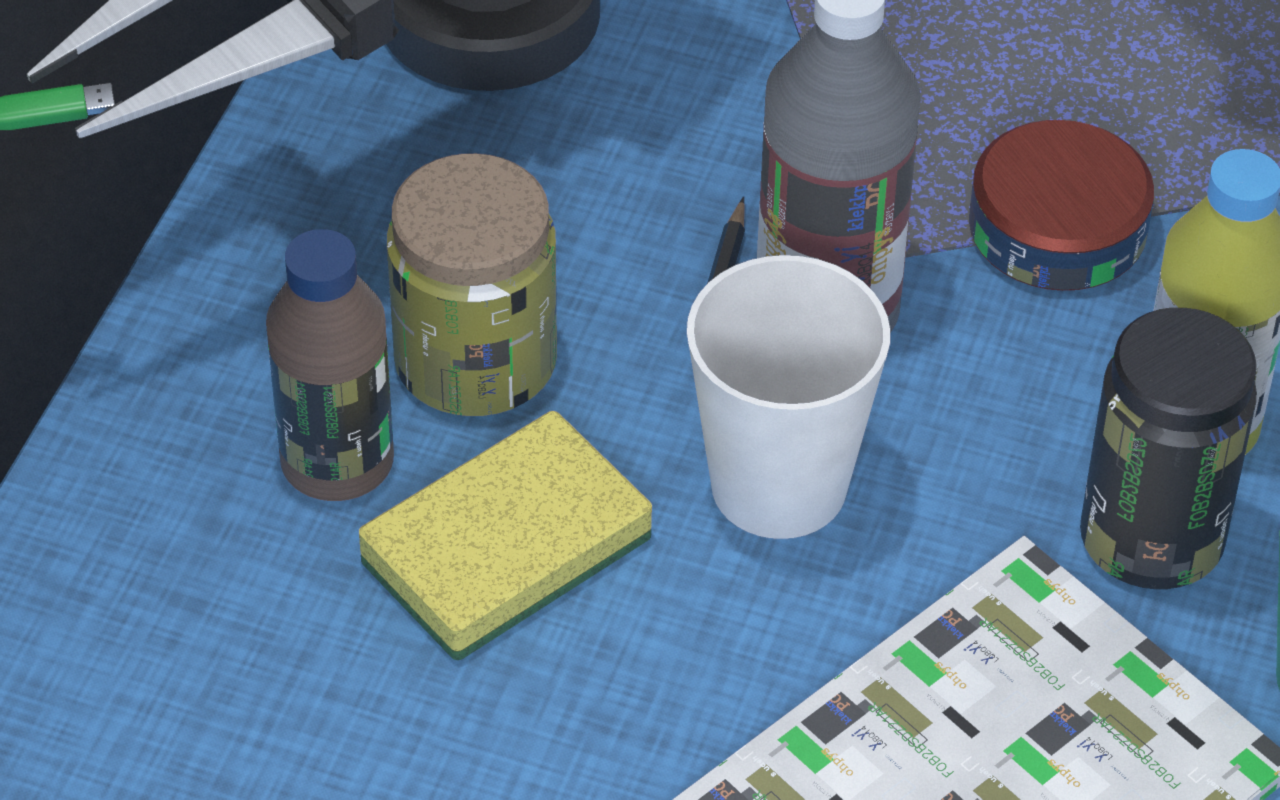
Can you estimate how long the sponge at <505, 534> is (m)?
approx. 0.11m
I'd like the distance from the camera to the sponge at <505, 534>. Answer in m.
approx. 1.64m
The cup at <785, 358> width (m)?
approx. 0.08m
Along its longest axis, how long is the cup at <785, 358> (m)?
approx. 0.13m
